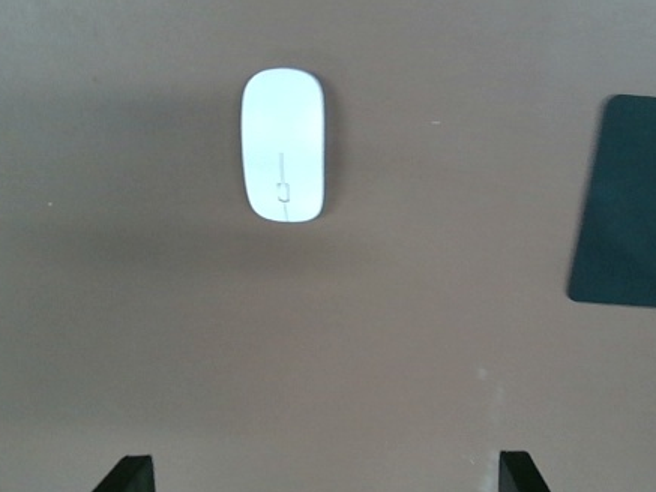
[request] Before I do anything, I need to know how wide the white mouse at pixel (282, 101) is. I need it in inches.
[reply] 2.4
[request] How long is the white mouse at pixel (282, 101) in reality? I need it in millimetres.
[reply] 114
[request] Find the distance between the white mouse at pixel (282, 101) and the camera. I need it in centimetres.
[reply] 41.3
